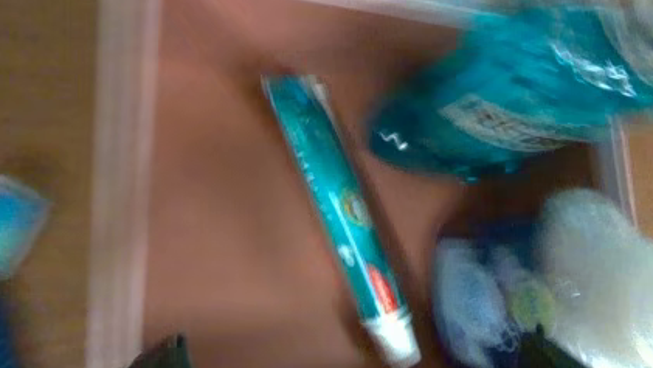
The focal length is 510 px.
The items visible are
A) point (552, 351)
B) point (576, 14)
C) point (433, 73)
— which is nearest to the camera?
point (552, 351)

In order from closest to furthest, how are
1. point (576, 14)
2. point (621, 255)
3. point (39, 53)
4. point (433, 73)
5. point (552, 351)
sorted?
point (552, 351) < point (576, 14) < point (621, 255) < point (433, 73) < point (39, 53)

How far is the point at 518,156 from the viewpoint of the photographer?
21.8 cm

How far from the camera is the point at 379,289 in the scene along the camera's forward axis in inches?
9.28

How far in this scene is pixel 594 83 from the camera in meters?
0.151

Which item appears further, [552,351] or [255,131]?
[255,131]

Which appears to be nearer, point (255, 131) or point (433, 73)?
point (433, 73)

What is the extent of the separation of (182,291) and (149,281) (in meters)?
0.015

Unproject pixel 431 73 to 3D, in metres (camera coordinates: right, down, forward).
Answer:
(0.045, -0.047, 0.213)

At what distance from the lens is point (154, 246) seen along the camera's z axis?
0.759 feet

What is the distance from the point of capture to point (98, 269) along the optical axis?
0.224 meters

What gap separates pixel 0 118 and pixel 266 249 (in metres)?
0.127

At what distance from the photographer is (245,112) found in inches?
9.99

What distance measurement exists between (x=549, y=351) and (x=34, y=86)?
0.766 feet

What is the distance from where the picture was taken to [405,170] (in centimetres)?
26.9

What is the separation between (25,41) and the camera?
0.759ft

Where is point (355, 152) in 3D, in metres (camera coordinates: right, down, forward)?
(0.016, -0.016, 0.268)

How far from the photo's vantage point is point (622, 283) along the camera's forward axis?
0.160 meters

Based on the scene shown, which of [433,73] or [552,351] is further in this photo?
[433,73]

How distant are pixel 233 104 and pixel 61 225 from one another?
93mm

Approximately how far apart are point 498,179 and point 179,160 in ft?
0.578

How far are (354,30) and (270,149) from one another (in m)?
0.076

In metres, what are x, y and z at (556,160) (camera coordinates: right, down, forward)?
(0.117, -0.012, 0.248)
